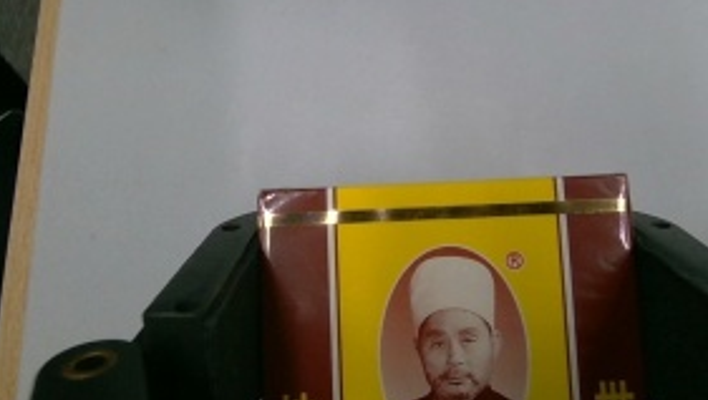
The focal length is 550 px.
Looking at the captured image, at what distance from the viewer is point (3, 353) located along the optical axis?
4.88 inches

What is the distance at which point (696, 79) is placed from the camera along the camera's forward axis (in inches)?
5.07

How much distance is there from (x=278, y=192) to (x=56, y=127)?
0.266 ft

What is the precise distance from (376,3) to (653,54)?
0.070 metres

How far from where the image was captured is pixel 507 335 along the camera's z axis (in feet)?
0.240

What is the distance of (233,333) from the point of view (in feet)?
0.227

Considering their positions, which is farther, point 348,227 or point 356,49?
point 356,49

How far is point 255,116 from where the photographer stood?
0.433 feet

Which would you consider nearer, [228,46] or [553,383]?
[553,383]

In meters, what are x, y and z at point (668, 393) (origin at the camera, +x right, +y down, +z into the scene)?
(0.042, 0.026, 0.069)

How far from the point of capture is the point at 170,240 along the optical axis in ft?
0.414

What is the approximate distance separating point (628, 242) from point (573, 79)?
0.067 meters

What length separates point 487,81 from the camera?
131 millimetres

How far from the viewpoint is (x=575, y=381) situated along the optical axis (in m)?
0.072

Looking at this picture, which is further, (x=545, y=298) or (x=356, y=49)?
(x=356, y=49)

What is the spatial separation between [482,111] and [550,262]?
0.063 metres

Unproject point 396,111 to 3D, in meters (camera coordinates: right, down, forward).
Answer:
(0.010, -0.021, 0.131)

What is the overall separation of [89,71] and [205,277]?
0.089 meters

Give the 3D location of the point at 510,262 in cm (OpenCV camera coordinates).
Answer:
(2.2, 0.9, 7.5)

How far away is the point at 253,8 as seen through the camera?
13.9 cm
